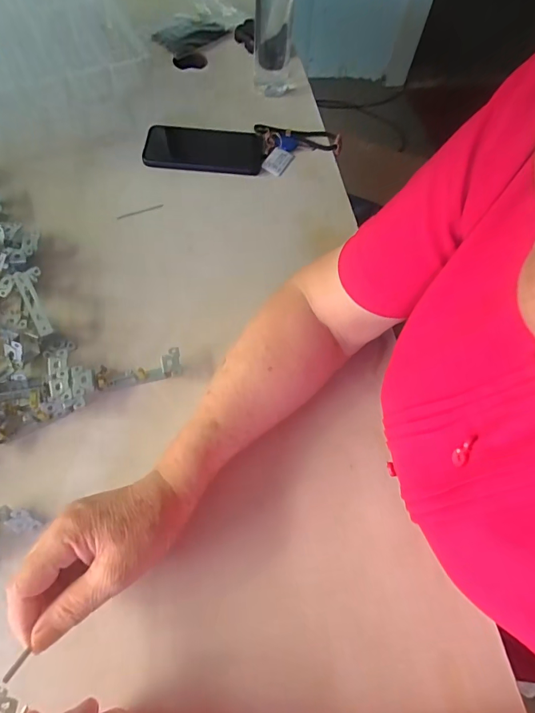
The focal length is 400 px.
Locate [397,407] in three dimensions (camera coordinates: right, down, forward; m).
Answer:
(0.098, 0.039, 0.300)

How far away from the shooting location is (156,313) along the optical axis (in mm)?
471

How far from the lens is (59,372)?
396 mm

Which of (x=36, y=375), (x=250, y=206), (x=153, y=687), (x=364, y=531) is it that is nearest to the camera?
(x=153, y=687)

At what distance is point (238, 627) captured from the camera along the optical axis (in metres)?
0.33

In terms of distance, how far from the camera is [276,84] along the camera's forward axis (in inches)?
25.78

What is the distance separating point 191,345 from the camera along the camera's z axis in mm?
457

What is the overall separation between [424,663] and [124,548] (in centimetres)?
25.8

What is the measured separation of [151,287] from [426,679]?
0.48 m

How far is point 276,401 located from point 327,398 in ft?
0.24

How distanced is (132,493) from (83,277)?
286 millimetres

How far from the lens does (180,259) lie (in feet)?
1.77

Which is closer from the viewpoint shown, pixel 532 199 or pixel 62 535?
pixel 532 199

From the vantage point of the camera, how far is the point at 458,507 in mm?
251

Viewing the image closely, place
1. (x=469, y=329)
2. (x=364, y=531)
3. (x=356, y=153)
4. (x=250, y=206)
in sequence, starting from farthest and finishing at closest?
1. (x=356, y=153)
2. (x=250, y=206)
3. (x=364, y=531)
4. (x=469, y=329)

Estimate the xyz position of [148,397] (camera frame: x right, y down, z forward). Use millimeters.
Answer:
(-122, 43, 408)

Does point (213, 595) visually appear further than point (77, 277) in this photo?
No

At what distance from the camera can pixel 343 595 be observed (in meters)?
0.34

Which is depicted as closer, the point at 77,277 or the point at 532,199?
the point at 532,199

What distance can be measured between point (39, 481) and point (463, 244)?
0.41 meters

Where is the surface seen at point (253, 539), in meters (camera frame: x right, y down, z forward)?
(-0.013, 0.167, 0.361)

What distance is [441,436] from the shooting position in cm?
27.0

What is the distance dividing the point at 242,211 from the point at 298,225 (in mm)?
85
